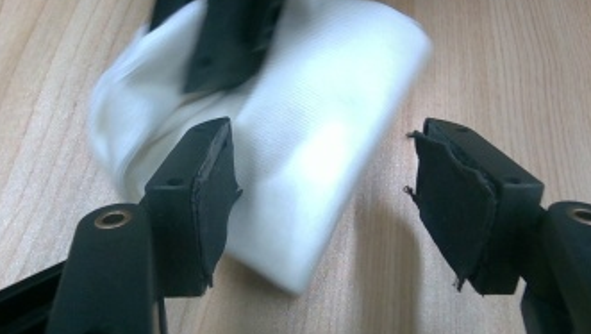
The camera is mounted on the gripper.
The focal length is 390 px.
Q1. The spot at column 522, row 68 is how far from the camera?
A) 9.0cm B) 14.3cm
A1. B

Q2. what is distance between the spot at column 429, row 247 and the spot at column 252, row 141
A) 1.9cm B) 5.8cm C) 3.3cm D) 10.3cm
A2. B

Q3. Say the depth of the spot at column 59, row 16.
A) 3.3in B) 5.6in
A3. B

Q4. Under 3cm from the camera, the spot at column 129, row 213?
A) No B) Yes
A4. A

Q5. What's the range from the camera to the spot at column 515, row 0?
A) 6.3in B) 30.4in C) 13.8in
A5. A

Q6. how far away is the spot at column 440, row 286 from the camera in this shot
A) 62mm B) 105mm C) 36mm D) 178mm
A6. B

